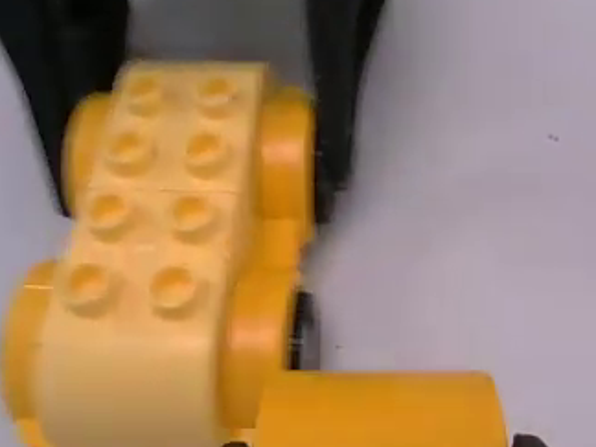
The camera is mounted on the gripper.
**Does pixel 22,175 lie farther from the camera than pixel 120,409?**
yes

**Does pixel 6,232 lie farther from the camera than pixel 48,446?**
yes

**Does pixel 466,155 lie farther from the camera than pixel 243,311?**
yes

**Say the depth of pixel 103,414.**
0.138 m

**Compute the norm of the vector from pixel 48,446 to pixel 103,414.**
0.016 m

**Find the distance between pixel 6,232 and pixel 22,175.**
0.018 m

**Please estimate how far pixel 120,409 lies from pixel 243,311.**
0.028 m

